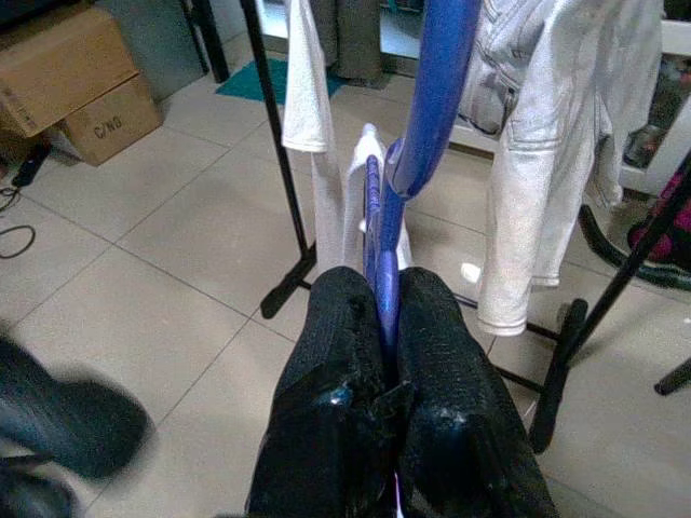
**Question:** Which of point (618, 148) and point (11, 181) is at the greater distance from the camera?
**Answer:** I'd go with point (11, 181).

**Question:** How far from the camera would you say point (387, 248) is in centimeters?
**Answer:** Around 8.3 centimetres.

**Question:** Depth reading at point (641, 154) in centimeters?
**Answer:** 105.9 centimetres, roughly.

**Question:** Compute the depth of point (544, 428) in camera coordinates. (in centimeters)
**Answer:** It's about 82.5 centimetres away.

